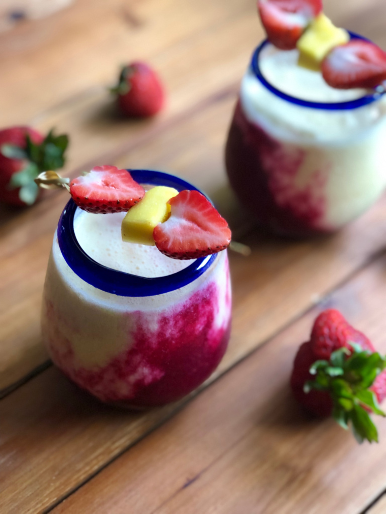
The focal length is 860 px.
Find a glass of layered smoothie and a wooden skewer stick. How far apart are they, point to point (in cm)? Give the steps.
Glass of layered smoothie: pixel (132, 309), depth ~ 38.5 cm
Wooden skewer stick: pixel (52, 180), depth ~ 41.0 cm
Gap across the image ~ 7.3 cm
Depth gap = 41.0 - 38.5 = 2.5 cm
Straight-line distance = sqrt(gap across the image**2 + depth gap**2) = sqrt(7.3**2 + 2.5**2) = 7.7 cm
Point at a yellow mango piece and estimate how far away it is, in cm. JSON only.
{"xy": [147, 215], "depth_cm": 38.1}
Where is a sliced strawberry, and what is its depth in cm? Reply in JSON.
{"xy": [192, 228], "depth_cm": 37.8}
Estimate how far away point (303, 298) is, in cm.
52.1
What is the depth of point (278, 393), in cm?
47.5
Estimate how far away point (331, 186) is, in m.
0.495
